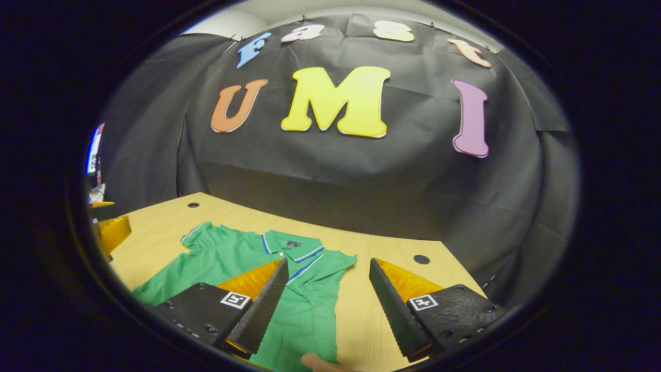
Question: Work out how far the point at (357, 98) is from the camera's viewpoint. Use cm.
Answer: 46.1cm.

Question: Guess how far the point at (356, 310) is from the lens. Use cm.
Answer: 23.4cm.

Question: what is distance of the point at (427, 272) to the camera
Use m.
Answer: 0.350m.

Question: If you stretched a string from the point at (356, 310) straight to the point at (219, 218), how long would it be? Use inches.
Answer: 21.4in.

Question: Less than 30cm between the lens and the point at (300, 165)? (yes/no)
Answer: No.

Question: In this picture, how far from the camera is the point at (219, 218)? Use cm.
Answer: 49.2cm.

